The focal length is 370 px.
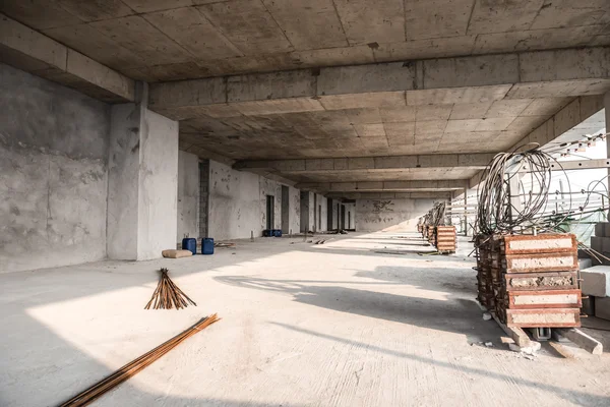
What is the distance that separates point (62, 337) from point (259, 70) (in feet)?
22.7

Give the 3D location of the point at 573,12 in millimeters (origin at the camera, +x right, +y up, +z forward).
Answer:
(4451, 3155, 6109)

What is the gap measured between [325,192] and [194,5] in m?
30.7

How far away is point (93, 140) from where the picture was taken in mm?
9305

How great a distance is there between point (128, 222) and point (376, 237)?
18.9m

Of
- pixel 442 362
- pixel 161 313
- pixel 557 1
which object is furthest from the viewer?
pixel 557 1

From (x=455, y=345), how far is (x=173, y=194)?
8999mm

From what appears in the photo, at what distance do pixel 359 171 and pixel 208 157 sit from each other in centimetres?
801

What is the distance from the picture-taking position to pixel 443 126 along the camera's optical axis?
42.0 ft

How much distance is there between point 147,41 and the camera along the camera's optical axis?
726cm

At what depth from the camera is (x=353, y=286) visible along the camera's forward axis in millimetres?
6422

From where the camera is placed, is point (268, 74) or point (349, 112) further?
point (349, 112)

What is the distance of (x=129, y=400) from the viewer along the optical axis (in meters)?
2.34

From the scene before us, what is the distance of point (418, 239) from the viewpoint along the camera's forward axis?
23250 millimetres

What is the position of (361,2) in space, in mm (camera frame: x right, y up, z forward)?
(906, 3224, 5926)

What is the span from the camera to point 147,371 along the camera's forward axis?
2.77 meters

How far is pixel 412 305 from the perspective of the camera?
5.00 meters

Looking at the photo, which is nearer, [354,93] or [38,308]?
[38,308]

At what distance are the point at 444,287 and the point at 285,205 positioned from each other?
74.5ft

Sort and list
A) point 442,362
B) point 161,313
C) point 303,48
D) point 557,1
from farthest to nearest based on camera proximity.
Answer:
point 303,48
point 557,1
point 161,313
point 442,362

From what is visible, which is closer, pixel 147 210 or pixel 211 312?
pixel 211 312

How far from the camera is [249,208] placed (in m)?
22.2

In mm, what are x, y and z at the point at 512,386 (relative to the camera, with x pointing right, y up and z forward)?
(1455, -1278, 2584)
